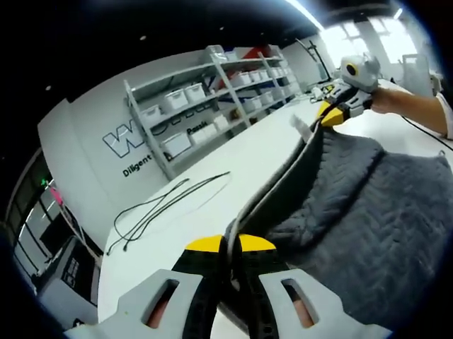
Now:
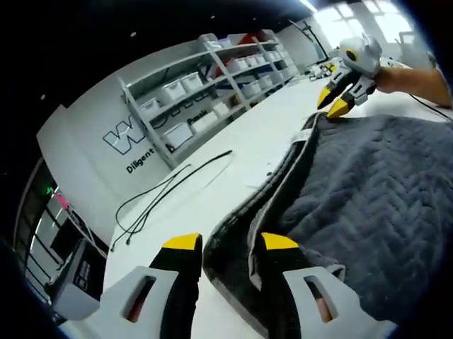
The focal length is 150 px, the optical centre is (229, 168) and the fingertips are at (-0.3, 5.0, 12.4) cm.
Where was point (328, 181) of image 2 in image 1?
[314, 203]
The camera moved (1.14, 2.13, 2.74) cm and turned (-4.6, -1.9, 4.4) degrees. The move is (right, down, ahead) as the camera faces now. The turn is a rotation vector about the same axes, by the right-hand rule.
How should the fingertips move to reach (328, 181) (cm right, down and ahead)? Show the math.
In image 1: (314, 203)
Lens distortion: too large to triangulate
Depth by eye ≈ 14.3 cm
Right of the camera ≈ 11.2 cm
Down from the camera ≈ 1.4 cm
From the fingertips = (right, down, depth) - fingertips = (11.2, 1.4, 14.3) - (-0.3, 5.0, 12.4) = (11.5, -3.6, 1.9) cm
Is that point where the fingertips would close? no
